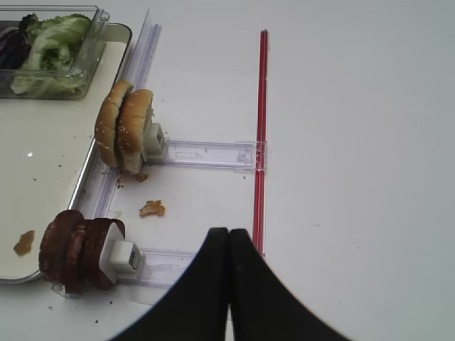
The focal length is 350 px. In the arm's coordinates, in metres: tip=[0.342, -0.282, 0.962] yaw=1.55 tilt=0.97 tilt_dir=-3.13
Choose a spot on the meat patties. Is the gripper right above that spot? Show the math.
Meat patties: at (76, 249)
Going straight down, the gripper lands at: (238, 326)
Offset right in the image ~ -0.121 m
Offset up in the image ~ 0.043 m
Image right, in the arm's axes = (cos(yaw), sin(yaw)) = (cos(1.55), sin(1.55)) = (0.021, 1.000)
Image up, in the arm's axes = (-sin(yaw), cos(yaw)) = (-1.000, 0.021)
Move = offset right * image right + offset up * image up = -0.121 * (0.021, 1.000) + 0.043 * (-1.000, 0.021) = (-0.046, -0.120) m
Target = tip + move = (0.342, -0.282) + (-0.046, -0.120) = (0.296, -0.402) m
Distance to move = sqrt((-0.046)**2 + (-0.120)**2) = 0.129 m
Lined up (within 0.02 m)? 0.129 >= 0.02, so no
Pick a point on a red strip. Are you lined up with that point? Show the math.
Red strip: at (260, 136)
Going straight down, the gripper lands at: (238, 326)
Offset right in the image ~ 0.029 m
Offset up in the image ~ 0.202 m
Image right, in the arm's axes = (cos(yaw), sin(yaw)) = (cos(1.55), sin(1.55)) = (0.021, 1.000)
Image up, in the arm's axes = (-sin(yaw), cos(yaw)) = (-1.000, 0.021)
Move = offset right * image right + offset up * image up = 0.029 * (0.021, 1.000) + 0.202 * (-1.000, 0.021) = (-0.201, 0.033) m
Target = tip + move = (0.342, -0.282) + (-0.201, 0.033) = (0.141, -0.249) m
Distance to move = sqrt((-0.201)**2 + 0.033**2) = 0.204 m
Lined up (within 0.02 m)? 0.204 >= 0.02, so no
